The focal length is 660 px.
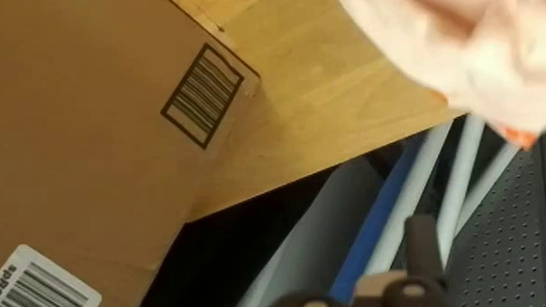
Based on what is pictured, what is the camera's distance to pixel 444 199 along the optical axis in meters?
1.051

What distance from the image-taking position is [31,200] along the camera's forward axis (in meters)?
0.368

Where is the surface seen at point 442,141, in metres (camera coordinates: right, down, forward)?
(0.282, -0.020, 1.074)

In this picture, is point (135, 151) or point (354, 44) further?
point (354, 44)

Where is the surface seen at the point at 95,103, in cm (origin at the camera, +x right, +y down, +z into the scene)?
(-10.2, -2.9, 41.4)

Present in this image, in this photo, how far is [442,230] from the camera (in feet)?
3.384

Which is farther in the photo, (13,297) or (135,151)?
(135,151)

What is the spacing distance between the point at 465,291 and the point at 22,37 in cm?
88.1

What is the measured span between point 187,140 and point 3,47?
0.380ft

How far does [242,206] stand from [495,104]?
1.933 ft

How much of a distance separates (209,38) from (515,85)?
0.229m

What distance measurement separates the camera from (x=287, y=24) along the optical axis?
1.534 feet

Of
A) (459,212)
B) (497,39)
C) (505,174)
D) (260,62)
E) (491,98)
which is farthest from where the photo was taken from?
(505,174)

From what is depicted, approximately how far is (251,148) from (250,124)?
31 millimetres

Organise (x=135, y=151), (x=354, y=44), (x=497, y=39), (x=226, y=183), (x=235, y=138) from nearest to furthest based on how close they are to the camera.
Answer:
(x=497, y=39), (x=135, y=151), (x=354, y=44), (x=235, y=138), (x=226, y=183)

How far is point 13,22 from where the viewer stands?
40.4cm

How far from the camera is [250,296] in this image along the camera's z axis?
45.81 inches

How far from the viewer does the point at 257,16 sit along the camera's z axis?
47.2cm

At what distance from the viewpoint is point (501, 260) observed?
41.18 inches

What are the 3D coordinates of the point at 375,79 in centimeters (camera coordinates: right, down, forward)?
(7.4, -5.4, 47.6)

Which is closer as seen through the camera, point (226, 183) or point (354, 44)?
point (354, 44)

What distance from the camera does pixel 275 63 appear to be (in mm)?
500

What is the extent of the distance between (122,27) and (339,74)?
0.150 metres
